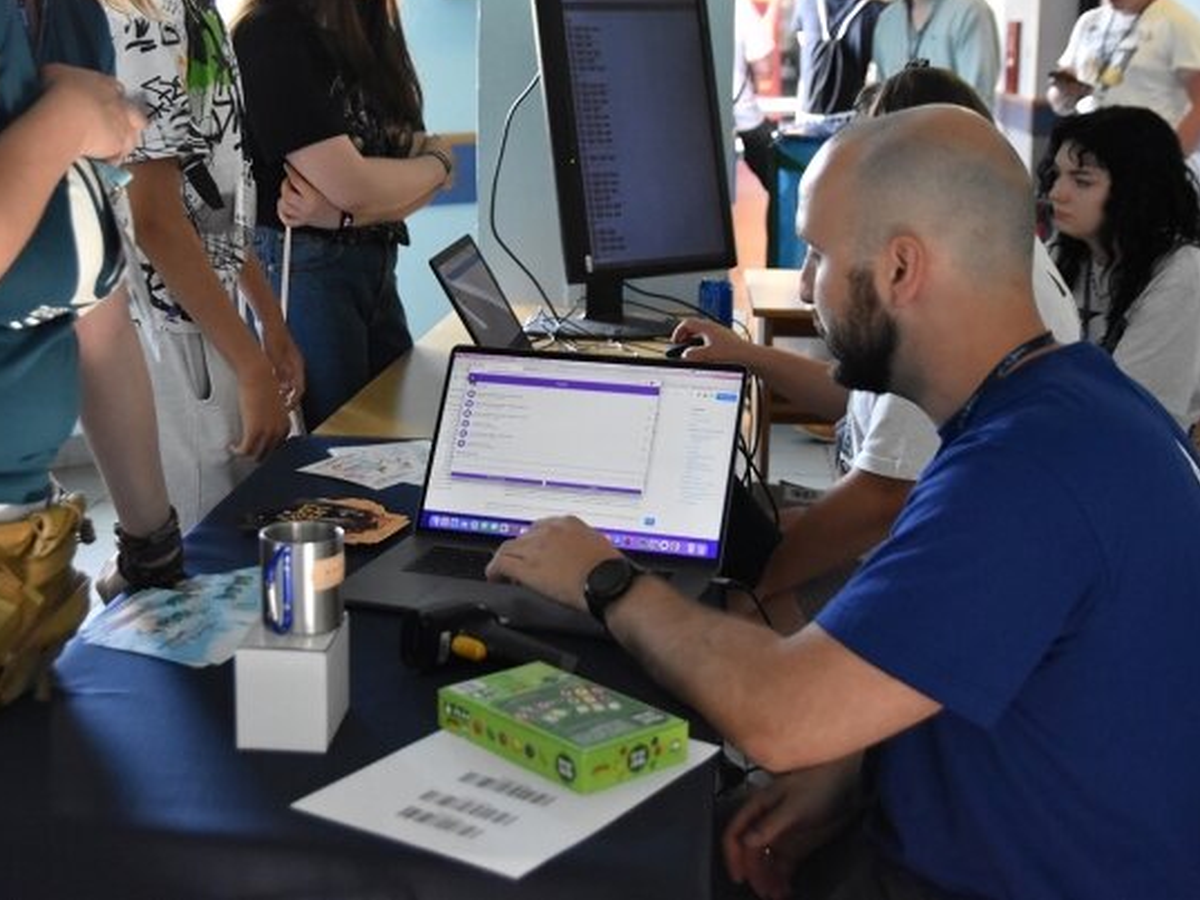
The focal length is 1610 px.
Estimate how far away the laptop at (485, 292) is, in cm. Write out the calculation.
Edges: (457, 239), (521, 350)
True size ≈ 20.0 cm
Size in the image = √((521 − 457)² + (350 − 239)²) = 128 px
Distance from the camera = focal length × true size / size in the image = 1610 × 20.0 / 128 = 251.6 cm
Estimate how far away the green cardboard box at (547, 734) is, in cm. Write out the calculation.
Edges: (452, 683), (666, 770)
True size ≈ 16.7 cm
Size in the image = √((666 − 452)² + (770 − 683)²) = 231 px
Distance from the camera = focal length × true size / size in the image = 1610 × 16.7 / 231 = 116.4 cm
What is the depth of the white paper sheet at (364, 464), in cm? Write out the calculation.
Edges: (296, 470), (428, 460)
True size ≈ 16.6 cm
Size in the image = √((428 − 296)² + (470 − 460)²) = 132 px
Distance from the camera = focal length × true size / size in the image = 1610 × 16.6 / 132 = 202.5 cm
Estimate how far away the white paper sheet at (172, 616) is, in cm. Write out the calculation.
Edges: (79, 636), (261, 609)
True size ≈ 16.4 cm
Size in the image = √((261 − 79)² + (636 − 609)²) = 184 px
Distance from the camera = focal length × true size / size in the image = 1610 × 16.4 / 184 = 143.5 cm
